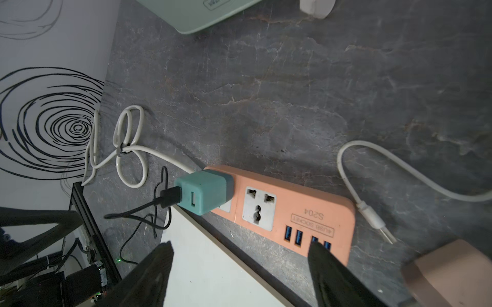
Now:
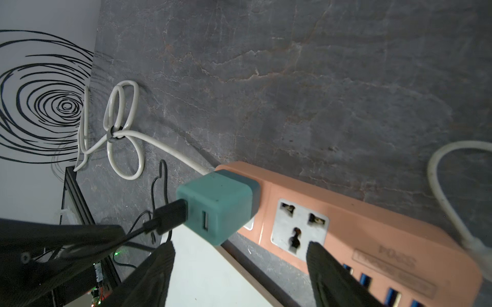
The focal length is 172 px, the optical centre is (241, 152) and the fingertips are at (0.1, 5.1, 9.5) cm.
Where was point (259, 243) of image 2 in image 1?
[235, 221]
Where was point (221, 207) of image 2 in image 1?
[203, 188]
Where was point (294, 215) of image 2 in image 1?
[256, 196]
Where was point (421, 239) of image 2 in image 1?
[325, 201]
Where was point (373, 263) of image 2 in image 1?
[302, 221]
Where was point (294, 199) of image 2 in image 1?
[255, 185]
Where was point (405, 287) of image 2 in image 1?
[319, 233]
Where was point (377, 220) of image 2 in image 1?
[303, 193]
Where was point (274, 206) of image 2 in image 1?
[243, 192]
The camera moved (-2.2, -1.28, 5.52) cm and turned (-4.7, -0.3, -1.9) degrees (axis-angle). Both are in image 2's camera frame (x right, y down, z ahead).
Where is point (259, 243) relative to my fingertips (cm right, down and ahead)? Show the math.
Match in image 1: (235, 221)
Lens distortion: small
With the camera's turn undone = (235, 221) rotated by (4.7, 0.3, 1.9) degrees = (234, 205)
Disparity in y = 205 - 243 = -38 px
Pixels from centre = 205 - 152 = 53 px
Depth = (focal length * move down - pixels from centre * move ahead) / disparity = (172 * (-1.28) - 53 * 5.52) / (-38) = (-220.16 - 292.56) / (-38) = -512.72 / (-38) = 13.5 cm
Right of the camera ~ 1.4 cm
Down from the camera ~ 6.6 cm
Offset = (right, down, depth) - fingertips = (1.4, 6.6, 13.5) - (0.1, 5.1, 9.5) = (1.3, 1.5, 4.0) cm
If I closed now, would that point be between the fingertips? no
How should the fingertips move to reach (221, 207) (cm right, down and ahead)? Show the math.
Match in image 1: (203, 188)
Lens distortion: small
With the camera's turn undone = (203, 188) rotated by (4.7, 0.3, 1.9) degrees = (204, 172)
Disparity in y = 172 - 207 = -35 px
Pixels from centre = 172 - 152 = 20 px
Depth = (focal length * move down - pixels from centre * move ahead) / disparity = (172 * (-1.28) - 20 * 5.52) / (-35) = (-220.16 - 110.4) / (-35) = -330.56 / (-35) = 9.4 cm
Right of the camera ~ -1.1 cm
Down from the camera ~ 2.8 cm
Offset = (right, down, depth) - fingertips = (-1.1, 2.8, 9.4) - (0.1, 5.1, 9.5) = (-1.2, -2.3, -0.1) cm
If I closed now, would that point be between the fingertips? no
